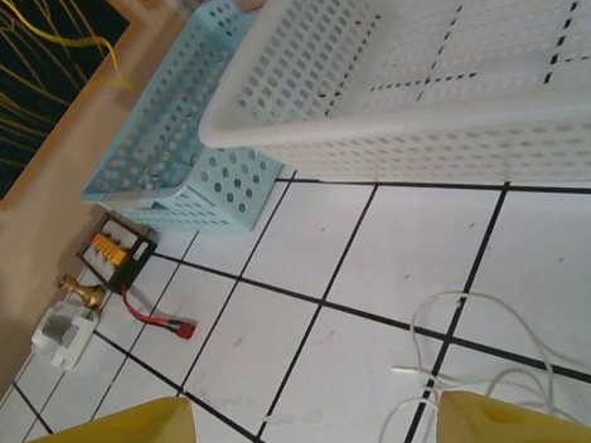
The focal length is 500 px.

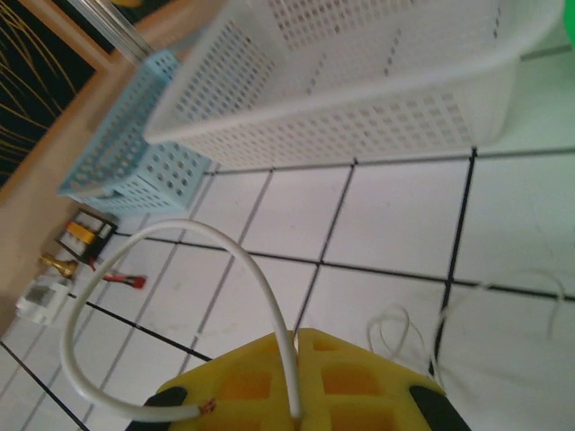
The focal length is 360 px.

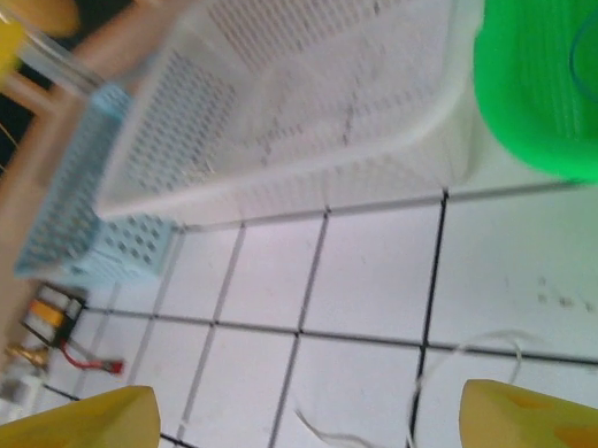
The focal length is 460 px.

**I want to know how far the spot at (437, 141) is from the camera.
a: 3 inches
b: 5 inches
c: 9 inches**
c: 9 inches

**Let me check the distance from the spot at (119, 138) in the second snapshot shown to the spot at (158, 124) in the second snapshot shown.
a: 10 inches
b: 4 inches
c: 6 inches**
a: 10 inches

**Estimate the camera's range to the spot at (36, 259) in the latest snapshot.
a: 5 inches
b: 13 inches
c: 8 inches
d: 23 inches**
d: 23 inches

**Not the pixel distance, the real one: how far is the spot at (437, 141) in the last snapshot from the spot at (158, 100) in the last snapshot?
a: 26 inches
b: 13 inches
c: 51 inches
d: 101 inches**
b: 13 inches

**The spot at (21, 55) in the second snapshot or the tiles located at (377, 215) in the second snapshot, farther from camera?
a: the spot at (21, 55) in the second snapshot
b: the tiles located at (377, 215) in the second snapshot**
a: the spot at (21, 55) in the second snapshot

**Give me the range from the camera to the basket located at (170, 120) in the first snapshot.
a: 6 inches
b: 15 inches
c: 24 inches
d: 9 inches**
c: 24 inches

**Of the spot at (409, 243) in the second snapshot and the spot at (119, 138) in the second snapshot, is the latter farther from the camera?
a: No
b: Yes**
b: Yes

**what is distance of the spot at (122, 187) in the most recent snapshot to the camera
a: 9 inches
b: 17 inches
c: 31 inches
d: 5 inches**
b: 17 inches

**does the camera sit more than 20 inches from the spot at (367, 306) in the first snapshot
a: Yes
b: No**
b: No

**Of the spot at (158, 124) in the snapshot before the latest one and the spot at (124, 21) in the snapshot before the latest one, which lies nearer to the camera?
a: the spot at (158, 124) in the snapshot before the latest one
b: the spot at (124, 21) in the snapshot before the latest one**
a: the spot at (158, 124) in the snapshot before the latest one

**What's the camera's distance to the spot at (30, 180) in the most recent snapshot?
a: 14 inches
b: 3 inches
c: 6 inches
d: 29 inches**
d: 29 inches

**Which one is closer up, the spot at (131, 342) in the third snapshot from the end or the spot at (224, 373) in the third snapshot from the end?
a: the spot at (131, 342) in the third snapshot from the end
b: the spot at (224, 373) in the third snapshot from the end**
b: the spot at (224, 373) in the third snapshot from the end

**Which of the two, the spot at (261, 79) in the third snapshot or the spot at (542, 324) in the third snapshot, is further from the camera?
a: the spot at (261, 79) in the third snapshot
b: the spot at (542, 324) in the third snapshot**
a: the spot at (261, 79) in the third snapshot

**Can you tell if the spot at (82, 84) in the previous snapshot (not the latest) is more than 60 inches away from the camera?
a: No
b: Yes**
a: No

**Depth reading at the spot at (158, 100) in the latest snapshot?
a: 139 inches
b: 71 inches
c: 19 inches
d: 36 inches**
c: 19 inches

